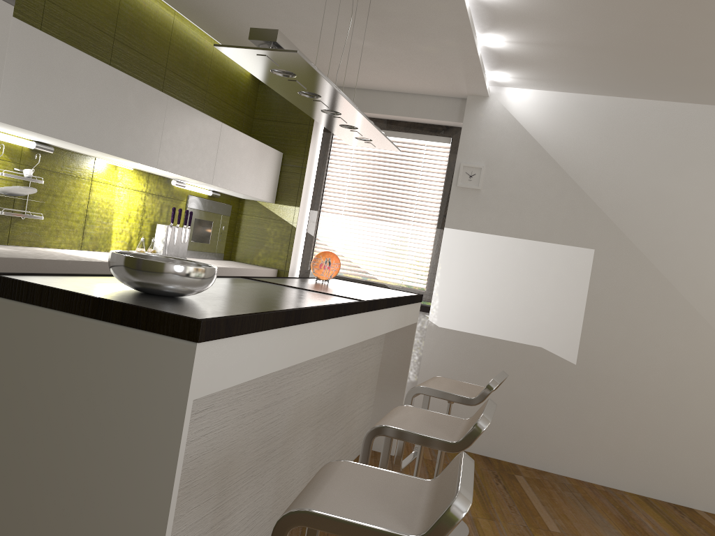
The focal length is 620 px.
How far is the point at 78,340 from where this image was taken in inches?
60.5

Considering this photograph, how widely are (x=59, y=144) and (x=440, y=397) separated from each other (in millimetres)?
2303

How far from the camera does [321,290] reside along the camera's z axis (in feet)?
10.1

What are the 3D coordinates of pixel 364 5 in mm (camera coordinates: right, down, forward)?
(36, -1417, 3338)

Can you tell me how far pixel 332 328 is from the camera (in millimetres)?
2432

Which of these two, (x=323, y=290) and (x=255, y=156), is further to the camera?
(x=255, y=156)

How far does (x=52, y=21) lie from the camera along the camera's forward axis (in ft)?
10.3

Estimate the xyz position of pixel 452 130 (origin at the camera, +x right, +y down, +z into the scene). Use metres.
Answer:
(0.77, -1.11, 5.02)

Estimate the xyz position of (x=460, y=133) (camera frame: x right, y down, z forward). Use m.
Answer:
(0.83, -1.09, 5.00)

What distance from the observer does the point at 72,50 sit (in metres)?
2.86

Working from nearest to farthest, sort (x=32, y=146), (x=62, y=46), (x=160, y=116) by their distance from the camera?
(x=62, y=46), (x=32, y=146), (x=160, y=116)

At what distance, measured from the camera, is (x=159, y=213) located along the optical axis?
4.28m

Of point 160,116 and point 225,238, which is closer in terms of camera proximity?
point 160,116

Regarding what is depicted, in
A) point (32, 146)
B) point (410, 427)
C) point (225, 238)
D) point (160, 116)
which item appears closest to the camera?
point (410, 427)

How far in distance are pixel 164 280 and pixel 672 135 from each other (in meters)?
3.91

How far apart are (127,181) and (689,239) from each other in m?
3.78

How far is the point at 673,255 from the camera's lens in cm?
431

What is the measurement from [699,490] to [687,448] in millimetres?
293

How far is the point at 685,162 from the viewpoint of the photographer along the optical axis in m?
4.30

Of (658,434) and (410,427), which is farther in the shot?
(658,434)

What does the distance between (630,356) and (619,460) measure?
2.41 ft

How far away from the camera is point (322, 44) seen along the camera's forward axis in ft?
13.5

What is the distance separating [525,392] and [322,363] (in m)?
2.10
